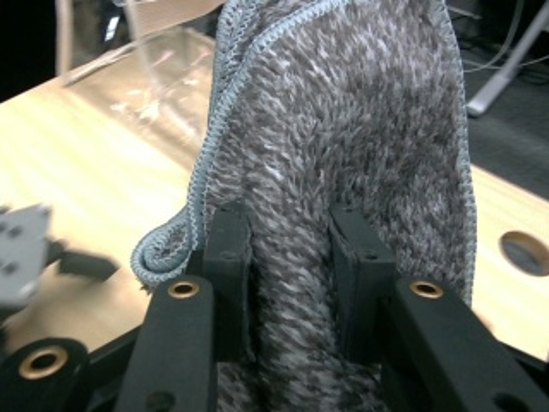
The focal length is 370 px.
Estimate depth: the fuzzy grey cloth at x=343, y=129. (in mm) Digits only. 100
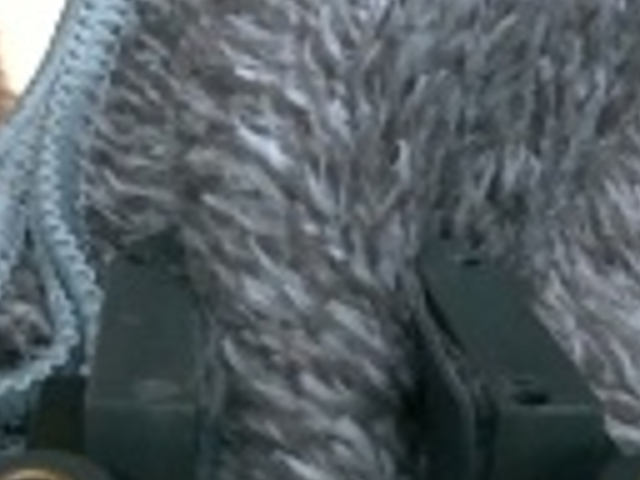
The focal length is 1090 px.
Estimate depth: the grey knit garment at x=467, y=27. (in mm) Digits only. 93
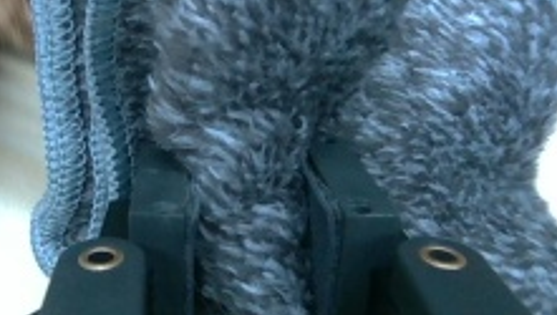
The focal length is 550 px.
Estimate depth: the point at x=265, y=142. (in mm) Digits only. 85
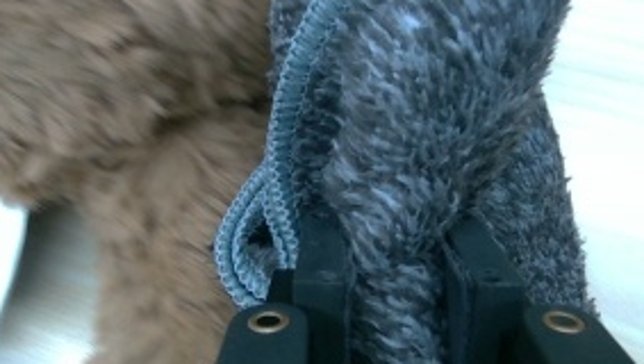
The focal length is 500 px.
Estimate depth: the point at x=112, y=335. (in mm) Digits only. 141
